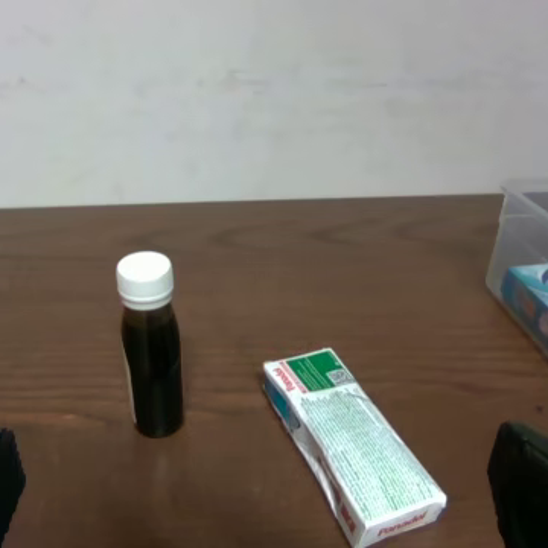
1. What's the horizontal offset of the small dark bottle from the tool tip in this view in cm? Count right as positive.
-5.0
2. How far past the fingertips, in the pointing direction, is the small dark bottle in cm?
15.4
